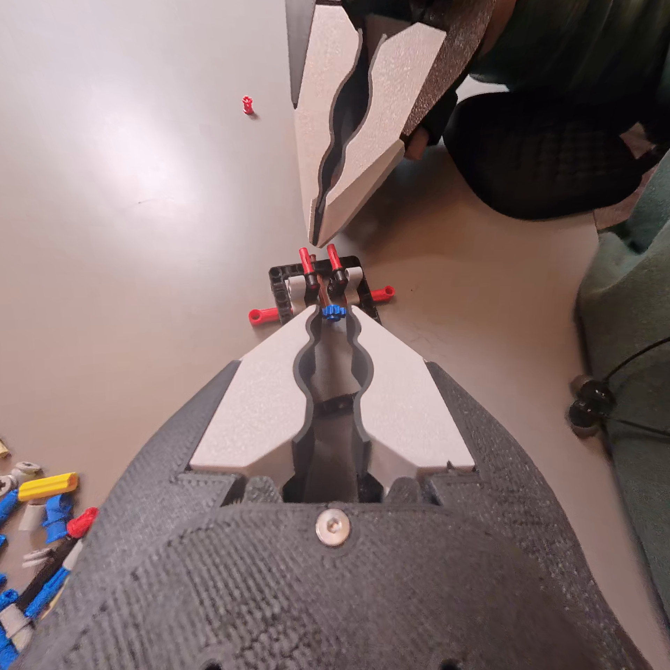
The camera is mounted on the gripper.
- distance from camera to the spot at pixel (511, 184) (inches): 8.4
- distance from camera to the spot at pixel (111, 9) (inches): 8.8
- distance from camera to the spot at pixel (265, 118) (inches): 8.4
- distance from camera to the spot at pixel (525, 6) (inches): 6.7
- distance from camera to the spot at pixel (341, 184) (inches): 5.5
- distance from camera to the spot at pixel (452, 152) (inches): 9.2
